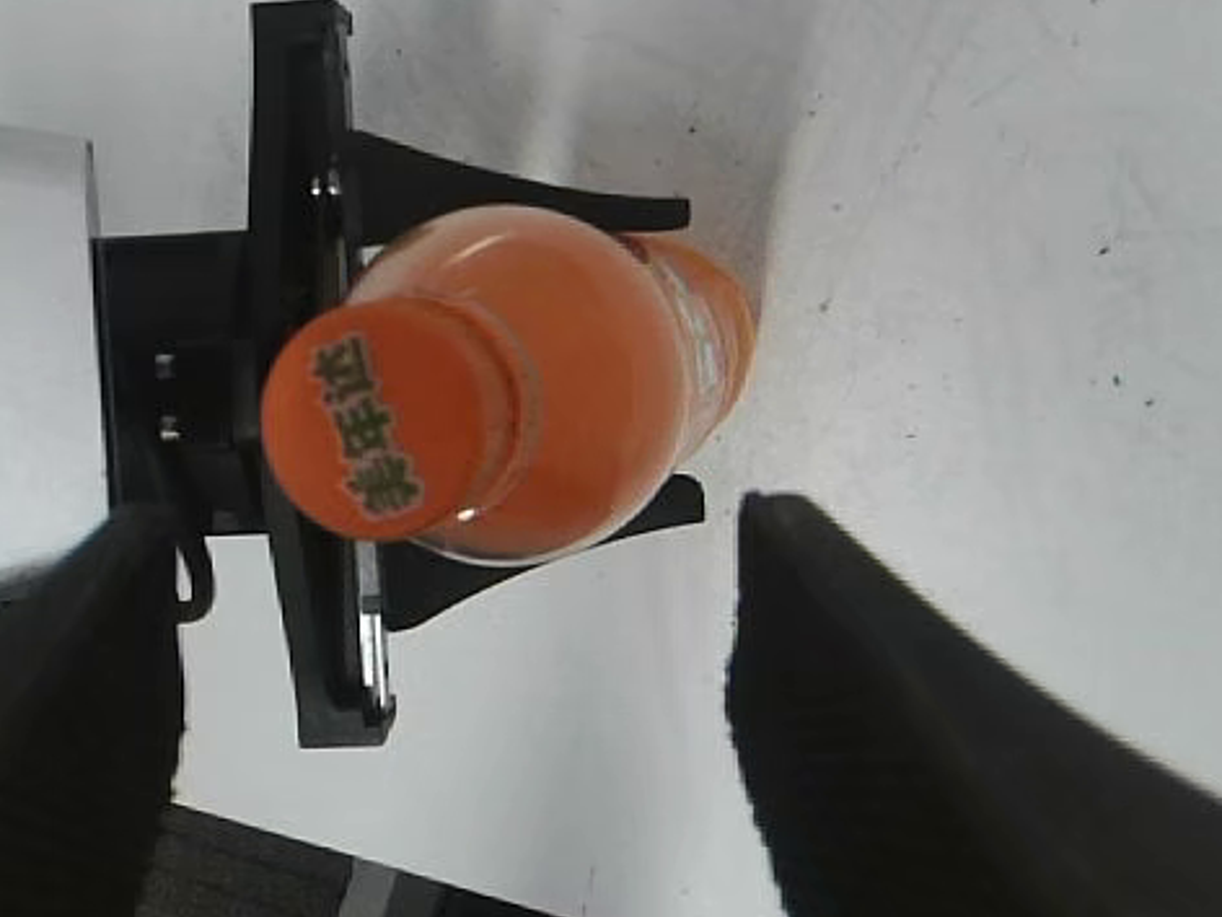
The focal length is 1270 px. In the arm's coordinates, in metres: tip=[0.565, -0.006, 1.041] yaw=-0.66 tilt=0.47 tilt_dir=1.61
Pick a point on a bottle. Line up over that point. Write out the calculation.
Bottle: pixel (503, 392)
Spot straight below the gripper: (577, 492)
Error right in the image: about -0.005 m
Error up in the image: about 0.016 m
Image right, in the arm's axes = (cos(yaw), sin(yaw)) = (cos(-0.66), sin(-0.66)) = (0.790, -0.613)
Image up, in the arm's axes = (-sin(yaw), cos(yaw)) = (0.613, 0.790)
Move = error right * image right + error up * image up = -0.005 * (0.790, -0.613) + 0.016 * (0.613, 0.790) = (0.006, 0.016) m
Target = tip + move = (0.565, -0.006) + (0.006, 0.016) = (0.571, 0.010) m
Distance to move = sqrt(0.006^2 + 0.016^2) = 0.017 m
Lined up before moving (within 0.02 m)? 0.017 < 0.02, so yes
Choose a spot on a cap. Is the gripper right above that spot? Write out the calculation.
Cap: pixel (389, 418)
Spot straight below the gripper: (577, 492)
Error right in the image: about -0.016 m
Error up in the image: about 0.014 m
Image right, in the arm's axes = (cos(yaw), sin(yaw)) = (cos(-0.66), sin(-0.66)) = (0.790, -0.613)
Image up, in the arm's axes = (-sin(yaw), cos(yaw)) = (0.613, 0.790)
Move = error right * image right + error up * image up = -0.016 * (0.790, -0.613) + 0.014 * (0.613, 0.790) = (-0.004, 0.021) m
Target = tip + move = (0.565, -0.006) + (-0.004, 0.021) = (0.561, 0.015) m
Distance to move = sqrt((-0.004)^2 + 0.021^2) = 0.021 m
Lined up (within 0.02 m)? 0.021 >= 0.02, so no
